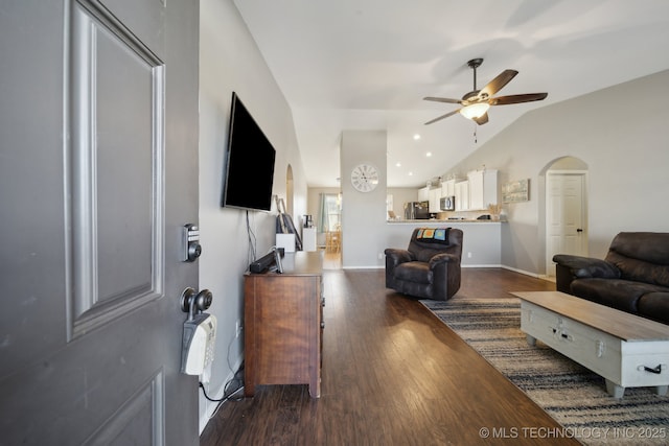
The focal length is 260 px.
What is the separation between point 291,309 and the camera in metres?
1.62

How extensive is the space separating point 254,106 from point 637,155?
472 centimetres

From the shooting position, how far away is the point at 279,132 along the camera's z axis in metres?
3.40

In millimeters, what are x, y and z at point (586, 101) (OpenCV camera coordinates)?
(3765, -1808, 3947)

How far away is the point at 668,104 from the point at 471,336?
371 centimetres

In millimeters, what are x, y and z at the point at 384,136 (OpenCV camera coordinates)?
(1043, -1823, 5562)

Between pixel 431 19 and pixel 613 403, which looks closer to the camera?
pixel 613 403

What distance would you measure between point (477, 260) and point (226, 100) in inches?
224

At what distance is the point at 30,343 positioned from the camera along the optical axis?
0.30 m

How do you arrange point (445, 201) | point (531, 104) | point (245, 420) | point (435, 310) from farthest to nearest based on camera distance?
1. point (445, 201)
2. point (531, 104)
3. point (435, 310)
4. point (245, 420)

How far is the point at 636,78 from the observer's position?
3.38 m

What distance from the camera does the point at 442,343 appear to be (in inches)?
90.4

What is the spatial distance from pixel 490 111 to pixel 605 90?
154cm

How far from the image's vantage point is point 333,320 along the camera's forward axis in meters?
2.80

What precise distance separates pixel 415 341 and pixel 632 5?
3.39 meters

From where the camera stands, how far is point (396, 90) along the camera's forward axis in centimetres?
357

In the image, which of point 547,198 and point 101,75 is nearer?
point 101,75

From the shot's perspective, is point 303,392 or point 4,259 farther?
point 303,392

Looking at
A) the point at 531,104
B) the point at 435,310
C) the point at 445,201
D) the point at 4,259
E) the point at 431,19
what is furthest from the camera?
the point at 445,201

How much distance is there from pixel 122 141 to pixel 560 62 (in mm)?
4357

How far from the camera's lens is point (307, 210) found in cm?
977

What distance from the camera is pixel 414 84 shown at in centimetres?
340

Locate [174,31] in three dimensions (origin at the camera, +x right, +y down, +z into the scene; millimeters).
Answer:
(-375, -447, 618)
